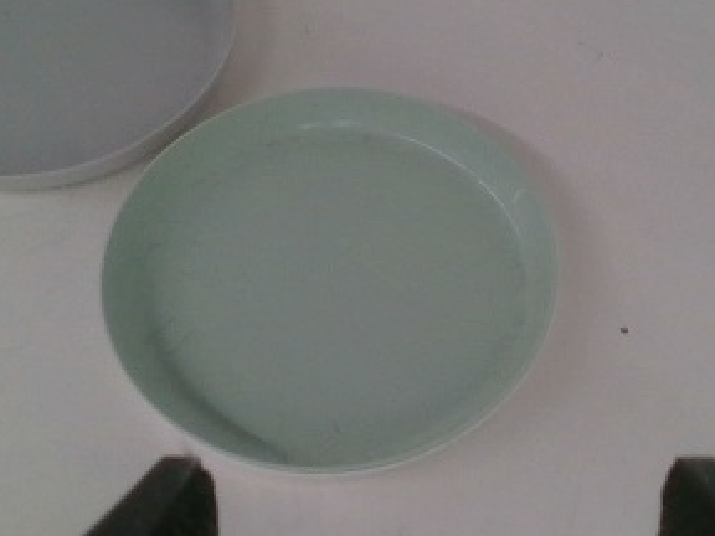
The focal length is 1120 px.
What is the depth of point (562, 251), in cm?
47.2
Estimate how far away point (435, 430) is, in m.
0.417
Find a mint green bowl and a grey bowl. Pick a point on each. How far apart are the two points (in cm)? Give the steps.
Mint green bowl: at (328, 274), depth ≈ 46.6 cm
Grey bowl: at (45, 35), depth ≈ 55.9 cm
Gap in the image plane ≈ 18.5 cm
Depth gap = 55.9 - 46.6 = 9.3 cm
Total distance = √(gap in the image plane² + depth gap²) = √(18.5² + 9.3²) = 20.7 cm
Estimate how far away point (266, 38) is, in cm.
54.5
